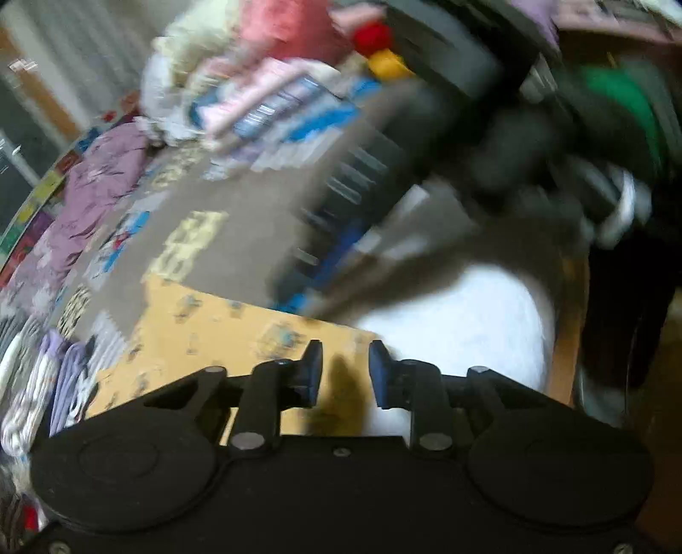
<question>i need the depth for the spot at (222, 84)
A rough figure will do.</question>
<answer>Approximately 0.75 meters</answer>
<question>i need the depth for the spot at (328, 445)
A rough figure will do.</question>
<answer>Approximately 0.06 meters</answer>
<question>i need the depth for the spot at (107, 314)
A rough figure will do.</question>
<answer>Approximately 0.42 meters</answer>
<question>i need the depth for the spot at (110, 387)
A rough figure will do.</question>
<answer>Approximately 0.29 meters</answer>
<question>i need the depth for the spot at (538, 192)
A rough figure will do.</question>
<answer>Approximately 0.13 meters</answer>
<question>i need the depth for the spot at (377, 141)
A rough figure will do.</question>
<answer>Approximately 0.12 meters</answer>
